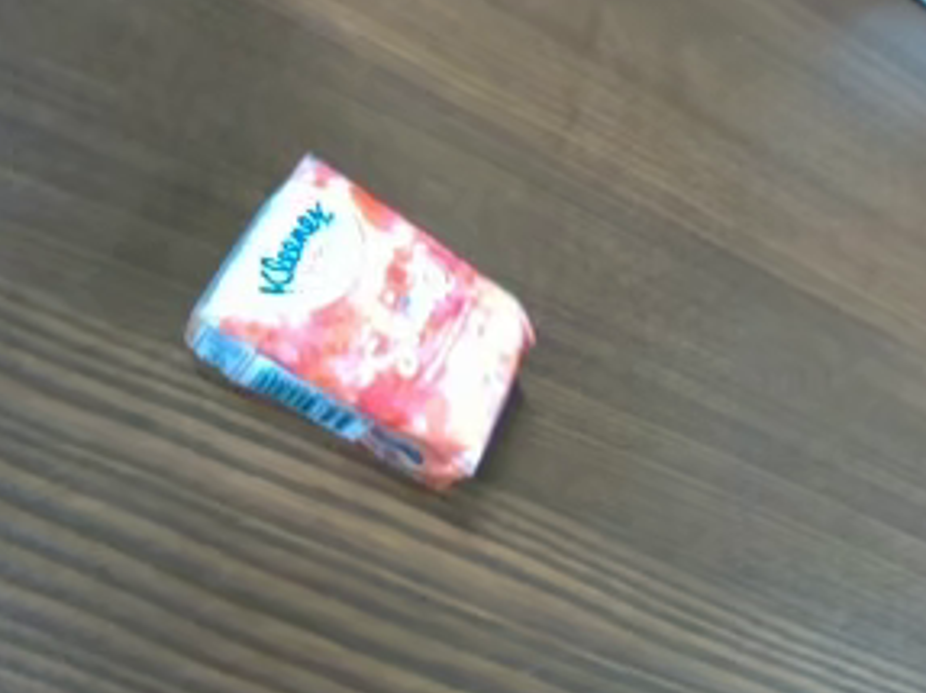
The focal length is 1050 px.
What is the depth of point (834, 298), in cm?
37.9
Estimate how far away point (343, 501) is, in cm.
25.7
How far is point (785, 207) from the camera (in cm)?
38.5
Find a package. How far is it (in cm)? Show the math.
Position in the image: (353, 320)
Opposite edges: (239, 246), (496, 417)
Span in pixels = √((496 − 239)² + (417 − 246)²) = 309 px
Physical span ≈ 7.1 cm
Depth = focal length × physical span / span in pixels = 1050 × 7.1 / 309 = 24.1 cm
